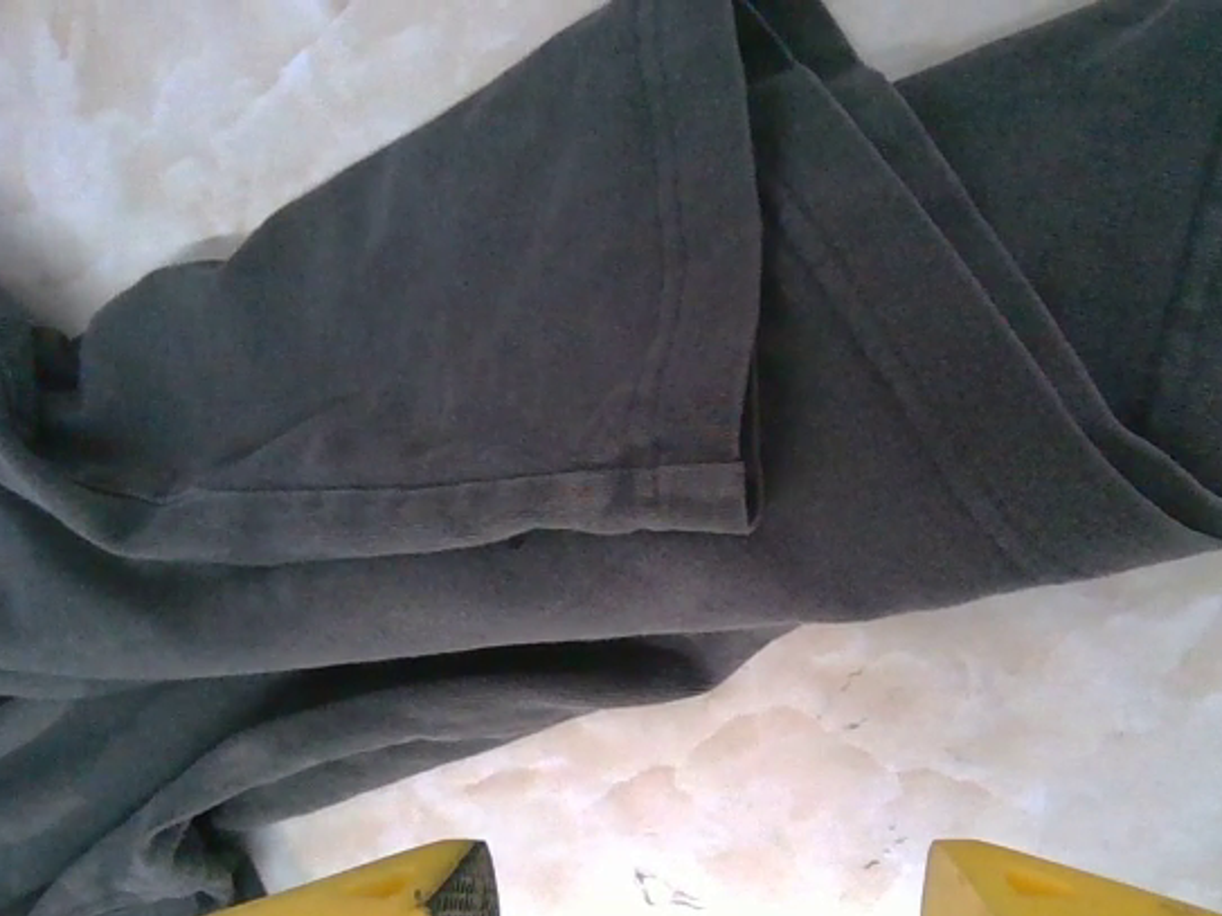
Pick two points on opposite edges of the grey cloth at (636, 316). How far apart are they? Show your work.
Actual size ≈ 13.4 cm
Opposite edges: (540, 49), (756, 646)
Size in the image = √((756 − 540)² + (646 − 49)²) = 635 px
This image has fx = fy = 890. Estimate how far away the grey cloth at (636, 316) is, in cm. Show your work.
Depth = focal length × actual size ÷ size in the image = 890 × 13.4 ÷ 635 = 18.8 cm
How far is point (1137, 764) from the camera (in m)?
0.17
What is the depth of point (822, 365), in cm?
17.3
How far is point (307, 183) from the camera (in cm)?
22.7
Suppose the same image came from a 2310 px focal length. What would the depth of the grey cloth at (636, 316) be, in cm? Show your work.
Depth = focal length × actual size ÷ size in the image = 2310 × 13.4 ÷ 635 = 48.7 cm
